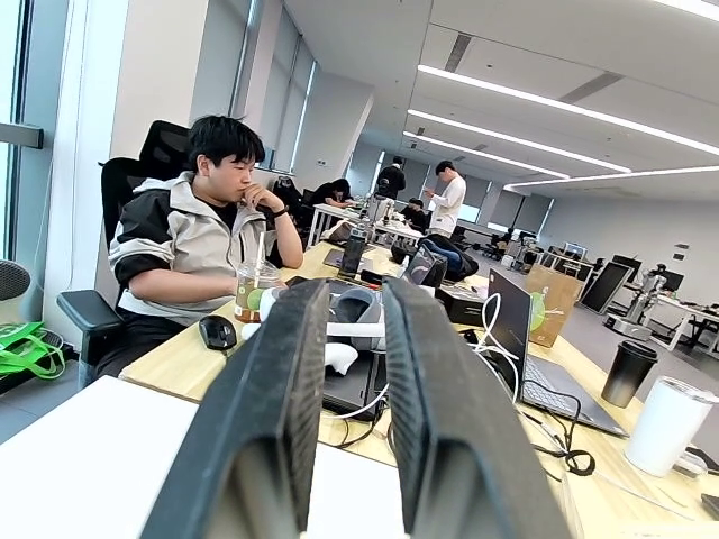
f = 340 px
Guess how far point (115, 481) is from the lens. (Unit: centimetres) 34.1 cm
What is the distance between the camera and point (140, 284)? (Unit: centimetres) 85.1 cm
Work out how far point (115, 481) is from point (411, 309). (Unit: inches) 16.5 in
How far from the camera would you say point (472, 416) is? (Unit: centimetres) 5.4 cm
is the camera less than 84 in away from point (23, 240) yes
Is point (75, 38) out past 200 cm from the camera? no
